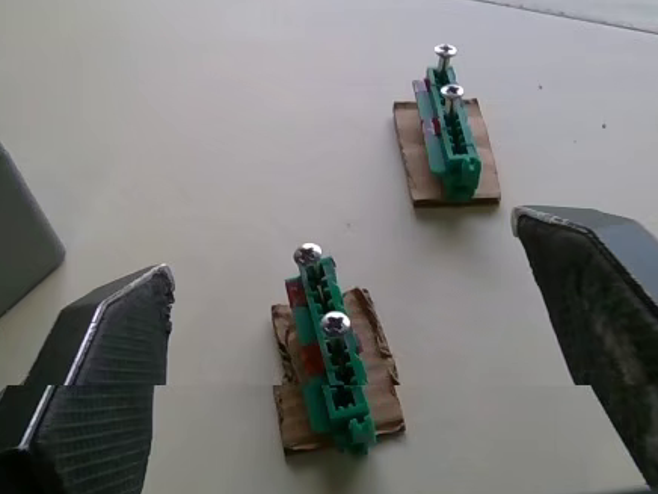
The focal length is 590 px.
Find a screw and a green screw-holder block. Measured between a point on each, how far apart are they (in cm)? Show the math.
Screw: at (444, 49), depth ≈ 17.6 cm
Green screw-holder block: at (451, 147), depth ≈ 16.0 cm
Offset in the image plane ≈ 3.2 cm
Depth offset = 17.6 - 16.0 = 1.6 cm
Total distance = √(offset in the image plane² + depth offset²) = √(3.2² + 1.6²) = 3.6 cm
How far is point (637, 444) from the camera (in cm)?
7.1
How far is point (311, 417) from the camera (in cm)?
12.6
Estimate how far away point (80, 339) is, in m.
0.076
